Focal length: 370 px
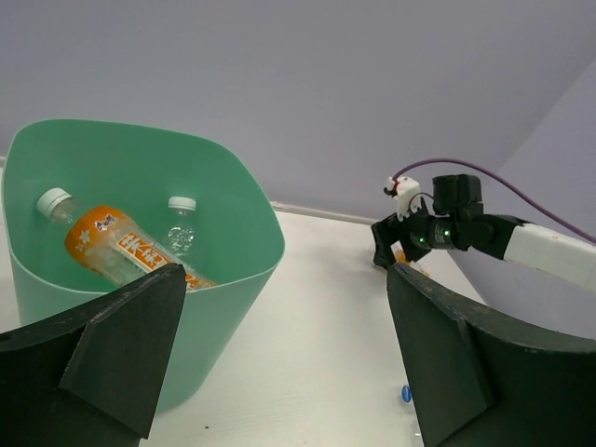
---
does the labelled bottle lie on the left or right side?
left
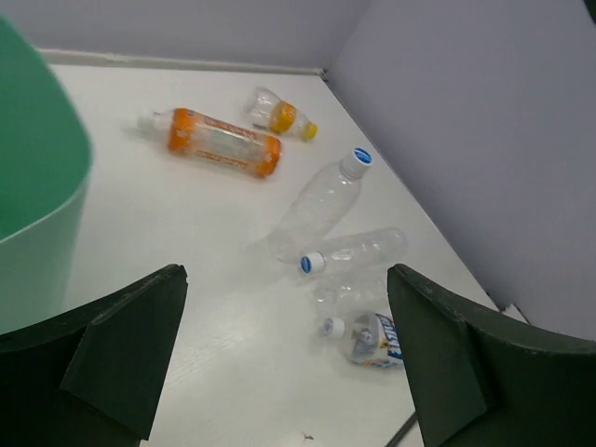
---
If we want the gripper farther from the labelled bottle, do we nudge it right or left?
right
